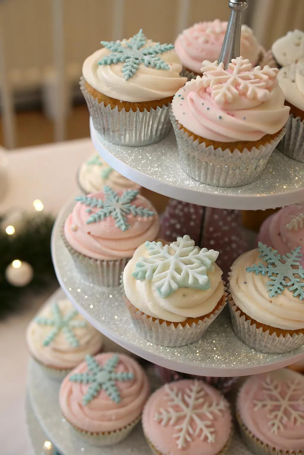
[INFO] Euclidean distance the pale pink frosting swirl at 228,113 to the silver foil cupcake liner at 221,160 (millimeters): 29
[INFO] the cupcake at 229,122 z distance from camera (millimeters): 431
[INFO] width (the cupcake at 229,122) (millimeters): 76
[INFO] the pink frosted cupcake at 108,233 measured width (millimeters): 71
[INFO] the cream colored frosting swirl at 139,81 actual length (millimeters): 66
